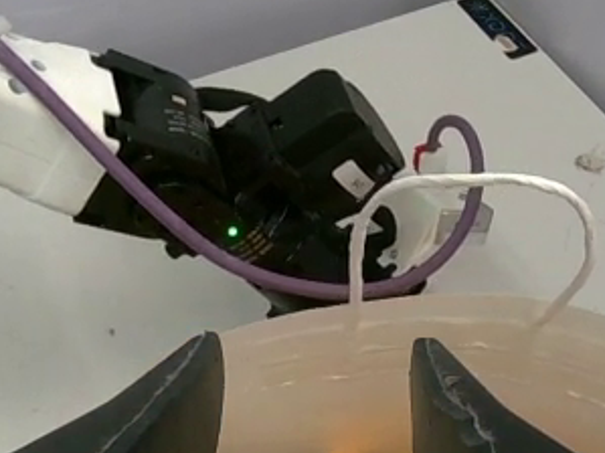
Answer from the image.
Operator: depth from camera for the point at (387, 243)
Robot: Maybe 48.7 centimeters.
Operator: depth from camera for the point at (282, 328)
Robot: Maybe 30.2 centimeters.
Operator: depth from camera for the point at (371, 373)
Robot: Maybe 33.3 centimeters.
